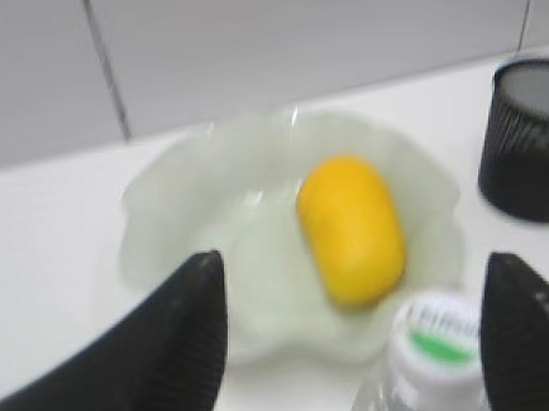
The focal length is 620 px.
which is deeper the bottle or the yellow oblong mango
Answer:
It would be the yellow oblong mango.
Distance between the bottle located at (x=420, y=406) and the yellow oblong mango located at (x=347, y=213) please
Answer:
About 7.7 inches, straight-line.
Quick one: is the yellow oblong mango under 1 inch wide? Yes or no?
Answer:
No.
